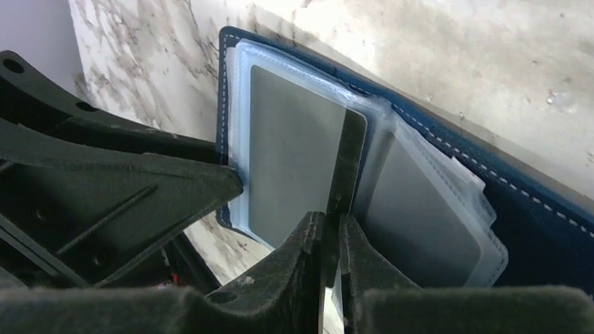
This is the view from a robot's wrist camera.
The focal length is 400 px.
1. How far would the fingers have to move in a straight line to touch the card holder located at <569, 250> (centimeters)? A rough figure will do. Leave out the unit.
8
